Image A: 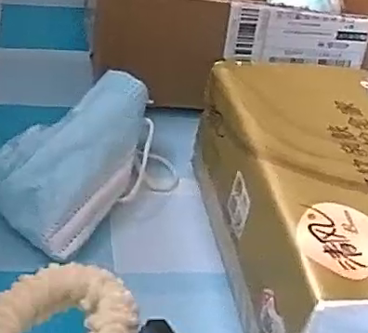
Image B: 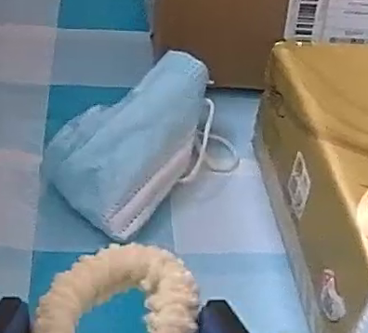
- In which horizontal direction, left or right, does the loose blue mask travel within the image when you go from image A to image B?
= right
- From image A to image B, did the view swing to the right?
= no
